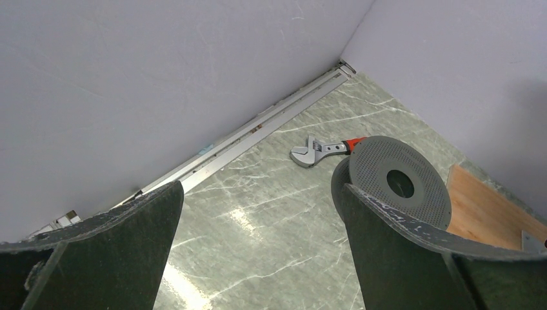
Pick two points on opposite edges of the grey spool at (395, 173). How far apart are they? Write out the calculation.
Real size ≈ 19.4 cm
Endpoints: (354, 150), (450, 203)
Size in the image = √((450 − 354)² + (203 − 150)²) = 110 px
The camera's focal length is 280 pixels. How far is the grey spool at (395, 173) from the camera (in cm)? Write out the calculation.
Depth = focal length × real size ÷ size in the image = 280 × 19.4 ÷ 110 = 49.4 cm
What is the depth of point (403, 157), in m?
0.511
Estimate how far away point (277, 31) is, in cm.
41.4
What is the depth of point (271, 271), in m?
0.395
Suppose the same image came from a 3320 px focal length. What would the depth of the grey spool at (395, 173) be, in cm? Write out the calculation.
Depth = focal length × real size ÷ size in the image = 3320 × 19.4 ÷ 110 = 585.5 cm
